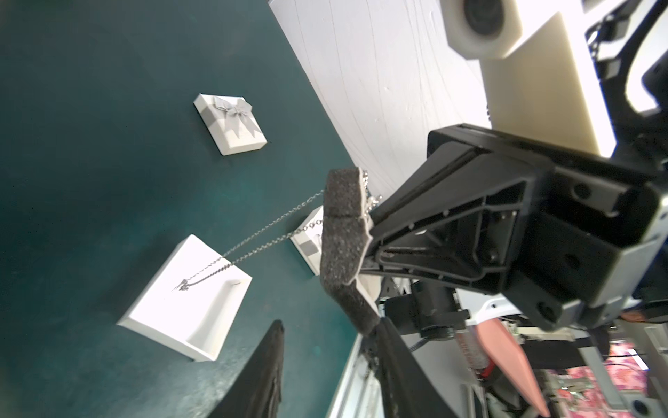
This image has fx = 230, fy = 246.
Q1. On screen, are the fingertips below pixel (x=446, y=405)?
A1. no

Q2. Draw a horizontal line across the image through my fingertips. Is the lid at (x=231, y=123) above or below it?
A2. above

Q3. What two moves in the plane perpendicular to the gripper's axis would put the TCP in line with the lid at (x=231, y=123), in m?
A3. 0.133 metres to the left and 0.033 metres up

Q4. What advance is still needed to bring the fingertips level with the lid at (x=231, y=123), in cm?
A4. 26.5 centimetres

